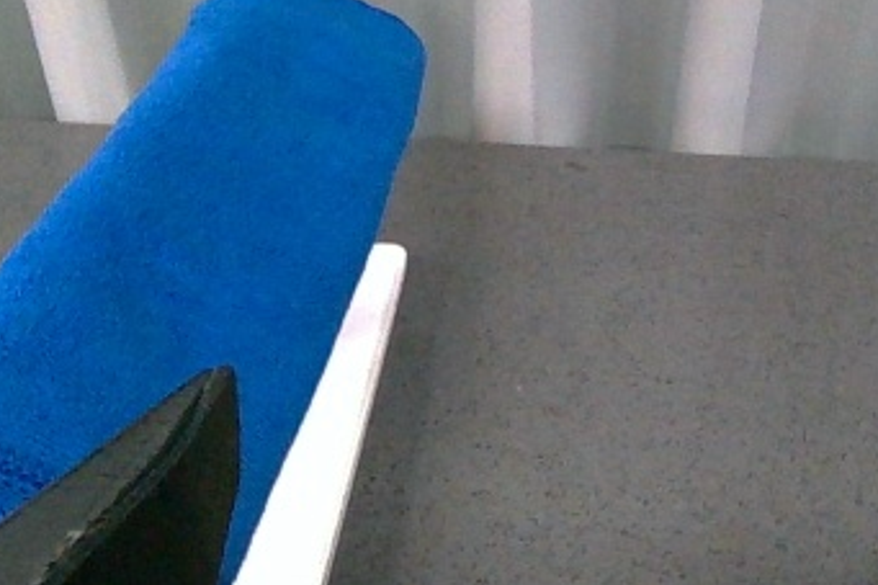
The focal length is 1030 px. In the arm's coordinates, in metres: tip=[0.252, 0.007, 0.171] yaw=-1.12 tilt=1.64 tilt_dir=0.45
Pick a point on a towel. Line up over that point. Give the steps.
Towel: pixel (176, 248)
Where the gripper would land: below the picture
Gap right in the picture ~ -0.132 m
Gap up in the picture ~ 0.218 m
Picture right, in the arm's axes = (cos(yaw), sin(yaw)) = (cos(-1.12), sin(-1.12)) = (0.436, -0.900)
Picture up, in the arm's axes = (-sin(yaw), cos(yaw)) = (0.900, 0.436)
Move = gap right * picture right + gap up * picture up = -0.132 * (0.436, -0.900) + 0.218 * (0.900, 0.436) = (0.139, 0.214) m
Target = tip + move = (0.252, 0.007) + (0.139, 0.214) = (0.391, 0.221) m
Length of the move = sqrt(0.139**2 + 0.214**2) = 0.255 m
Lined up before the move (within 0.02 m)? 0.255 >= 0.02, so no
